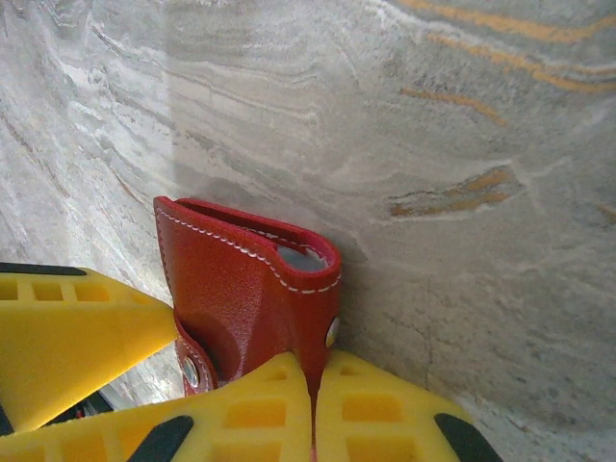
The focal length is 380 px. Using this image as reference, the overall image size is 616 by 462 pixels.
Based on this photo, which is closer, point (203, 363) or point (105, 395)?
point (203, 363)

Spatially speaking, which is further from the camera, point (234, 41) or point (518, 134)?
point (234, 41)

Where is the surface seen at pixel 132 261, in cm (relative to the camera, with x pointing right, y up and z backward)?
(-8.6, -1.4, -18.1)

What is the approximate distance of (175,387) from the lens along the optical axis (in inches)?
7.75

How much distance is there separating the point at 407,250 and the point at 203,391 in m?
0.09

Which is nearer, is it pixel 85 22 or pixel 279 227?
pixel 279 227

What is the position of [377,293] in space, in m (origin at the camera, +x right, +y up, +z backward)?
(0.015, -0.014, -0.084)

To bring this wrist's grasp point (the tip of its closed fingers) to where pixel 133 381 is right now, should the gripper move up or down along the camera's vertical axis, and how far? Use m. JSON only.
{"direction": "down", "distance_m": 0.066}

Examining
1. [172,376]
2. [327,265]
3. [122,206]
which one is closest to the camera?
[327,265]

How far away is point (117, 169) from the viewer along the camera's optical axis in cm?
15.8

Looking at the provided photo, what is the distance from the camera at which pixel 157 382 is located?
216 millimetres

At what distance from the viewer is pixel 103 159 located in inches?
6.49

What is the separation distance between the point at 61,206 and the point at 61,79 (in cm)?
9.5

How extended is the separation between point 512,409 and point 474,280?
27 mm

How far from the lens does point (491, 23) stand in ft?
0.18

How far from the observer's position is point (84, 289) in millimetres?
127

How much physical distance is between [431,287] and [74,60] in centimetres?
16.5

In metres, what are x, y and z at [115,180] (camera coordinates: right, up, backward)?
(-0.084, 0.022, -0.163)

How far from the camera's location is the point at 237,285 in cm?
9.6

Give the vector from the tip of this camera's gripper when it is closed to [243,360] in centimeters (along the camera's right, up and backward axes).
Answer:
(-2.0, -0.1, -1.3)

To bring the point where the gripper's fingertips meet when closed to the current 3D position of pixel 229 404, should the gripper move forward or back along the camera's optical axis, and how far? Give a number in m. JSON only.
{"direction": "back", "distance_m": 0.025}

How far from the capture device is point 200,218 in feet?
0.33

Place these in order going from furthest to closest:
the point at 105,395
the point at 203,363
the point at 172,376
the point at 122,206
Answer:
the point at 105,395
the point at 172,376
the point at 122,206
the point at 203,363

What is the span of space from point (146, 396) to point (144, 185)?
0.528ft

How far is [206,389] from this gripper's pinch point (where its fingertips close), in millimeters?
49

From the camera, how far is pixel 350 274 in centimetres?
8.8

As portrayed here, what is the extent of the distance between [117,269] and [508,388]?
19.0 centimetres
